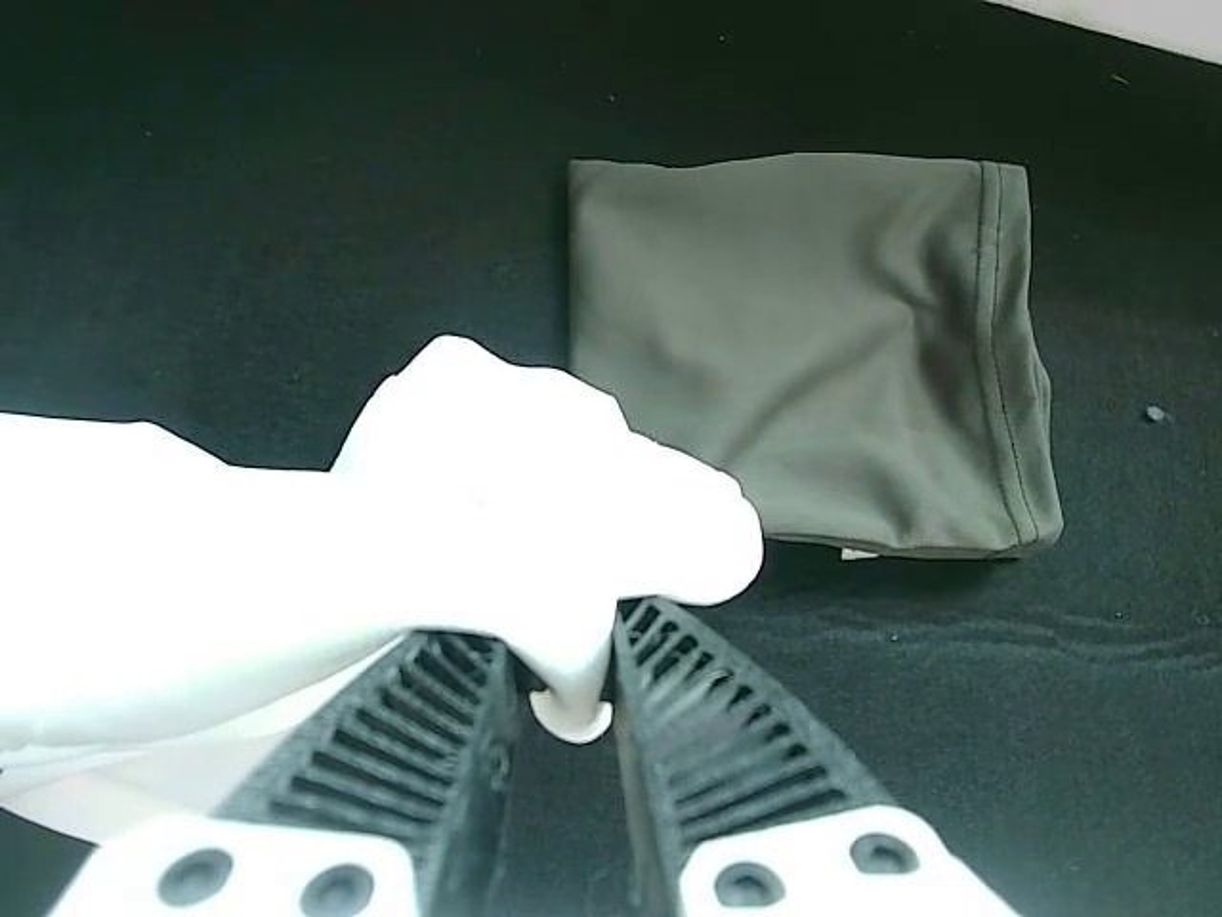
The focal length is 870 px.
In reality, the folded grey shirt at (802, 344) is 17.1 cm wide.
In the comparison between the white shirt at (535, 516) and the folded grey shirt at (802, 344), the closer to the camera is the white shirt.
